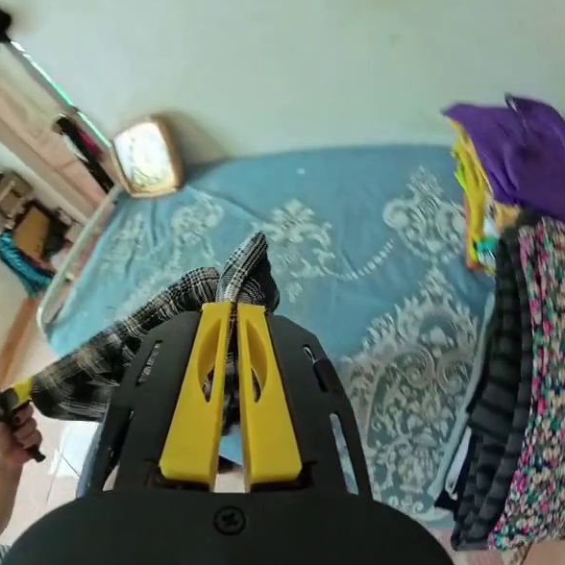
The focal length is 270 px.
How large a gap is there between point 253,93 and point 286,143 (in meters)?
0.234

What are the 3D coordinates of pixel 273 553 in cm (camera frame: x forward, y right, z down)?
(3.4, 0.1, 5.0)

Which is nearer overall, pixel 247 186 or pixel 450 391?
pixel 450 391

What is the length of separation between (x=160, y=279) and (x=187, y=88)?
76.7 cm

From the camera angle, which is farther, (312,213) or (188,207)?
(188,207)

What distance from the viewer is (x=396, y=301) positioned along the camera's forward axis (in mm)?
591

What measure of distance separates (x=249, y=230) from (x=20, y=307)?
3529 mm

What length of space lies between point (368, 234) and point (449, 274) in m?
0.230

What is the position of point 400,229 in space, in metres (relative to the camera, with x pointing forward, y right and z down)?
(0.692, 0.315, -0.144)

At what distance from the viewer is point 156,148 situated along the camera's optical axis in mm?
1071

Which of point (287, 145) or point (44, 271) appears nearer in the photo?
point (287, 145)

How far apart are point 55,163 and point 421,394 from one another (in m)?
2.637

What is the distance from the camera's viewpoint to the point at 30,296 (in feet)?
7.957

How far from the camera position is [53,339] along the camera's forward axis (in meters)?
0.926

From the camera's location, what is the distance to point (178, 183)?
114.9 cm

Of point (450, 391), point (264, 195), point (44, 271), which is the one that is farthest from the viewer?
point (44, 271)

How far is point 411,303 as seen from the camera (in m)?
0.577

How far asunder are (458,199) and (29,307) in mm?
4117

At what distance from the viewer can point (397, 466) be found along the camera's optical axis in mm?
409

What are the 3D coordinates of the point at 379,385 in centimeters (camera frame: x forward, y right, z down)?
(50.5, 20.0, 19.9)

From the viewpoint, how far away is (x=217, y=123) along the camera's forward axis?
1.004m

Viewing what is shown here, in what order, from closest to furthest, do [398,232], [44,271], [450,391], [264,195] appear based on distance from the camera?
1. [450,391]
2. [398,232]
3. [264,195]
4. [44,271]

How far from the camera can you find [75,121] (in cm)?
105.6
